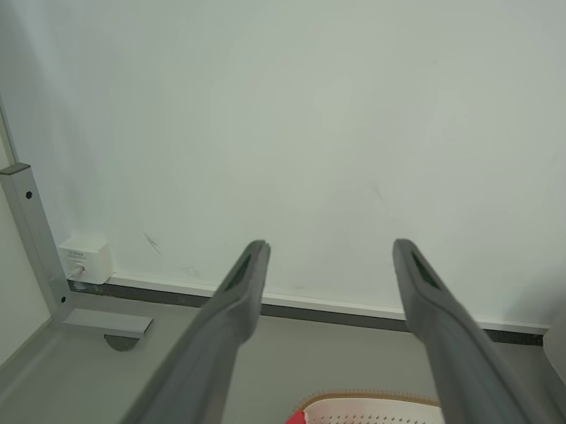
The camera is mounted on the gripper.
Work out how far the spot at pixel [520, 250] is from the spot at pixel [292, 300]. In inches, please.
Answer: 21.2in
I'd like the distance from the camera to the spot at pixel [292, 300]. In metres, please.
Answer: 0.738m
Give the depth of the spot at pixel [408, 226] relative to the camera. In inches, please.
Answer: 24.4in
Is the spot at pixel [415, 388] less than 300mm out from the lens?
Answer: no
